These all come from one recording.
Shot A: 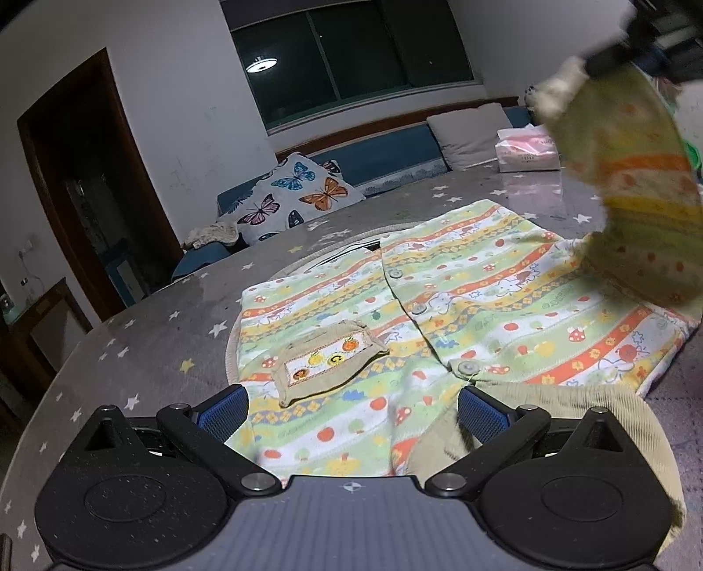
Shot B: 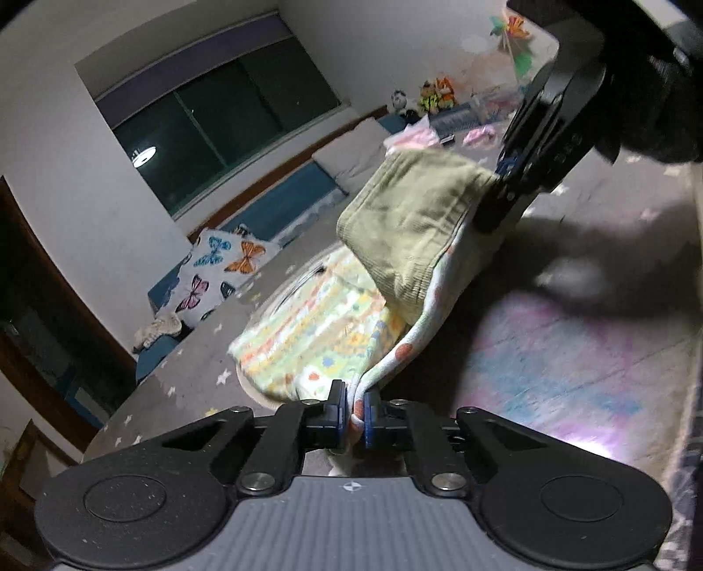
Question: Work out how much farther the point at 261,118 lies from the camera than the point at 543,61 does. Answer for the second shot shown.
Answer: ~123.8 centimetres

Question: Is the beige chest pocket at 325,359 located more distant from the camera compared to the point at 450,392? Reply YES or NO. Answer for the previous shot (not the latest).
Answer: YES

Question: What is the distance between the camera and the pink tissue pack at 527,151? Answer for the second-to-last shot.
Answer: ~47.7 centimetres

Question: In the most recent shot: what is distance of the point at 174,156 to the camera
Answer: ~217.3 centimetres

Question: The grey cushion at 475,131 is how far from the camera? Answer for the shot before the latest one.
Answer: ~170.8 centimetres

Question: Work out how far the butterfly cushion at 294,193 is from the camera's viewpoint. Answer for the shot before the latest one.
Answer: ~150.5 centimetres

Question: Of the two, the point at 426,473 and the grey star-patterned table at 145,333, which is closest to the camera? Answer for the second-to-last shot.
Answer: The point at 426,473

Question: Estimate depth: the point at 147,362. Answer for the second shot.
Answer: ~113.5 centimetres

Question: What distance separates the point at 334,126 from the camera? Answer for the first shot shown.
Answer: ~216.6 centimetres

